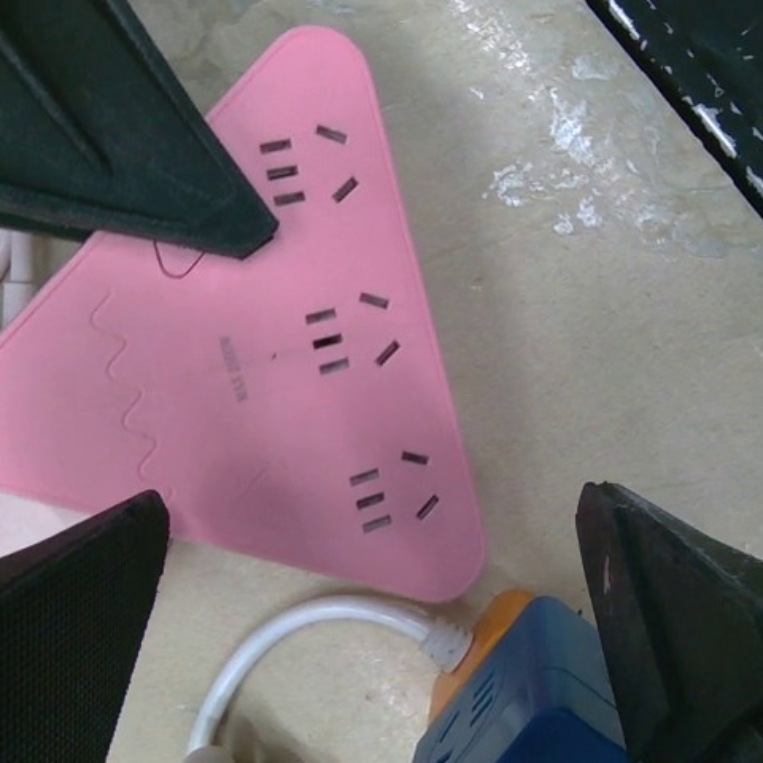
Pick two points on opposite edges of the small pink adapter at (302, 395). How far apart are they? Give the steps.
Real size ≈ 11.8 cm
Endpoints: (137, 240), (481, 563)
Size in the image = √((481 − 137)² + (563 − 240)²) = 472 px
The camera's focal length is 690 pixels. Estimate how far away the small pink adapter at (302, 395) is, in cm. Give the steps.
Depth = focal length × real size / size in the image = 690 × 11.8 / 472 = 17.3 cm
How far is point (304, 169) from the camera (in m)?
0.161
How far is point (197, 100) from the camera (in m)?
0.224
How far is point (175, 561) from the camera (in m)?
0.225
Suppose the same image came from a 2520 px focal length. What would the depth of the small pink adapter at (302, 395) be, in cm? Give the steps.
Depth = focal length × real size / size in the image = 2520 × 11.8 / 472 = 63.0 cm
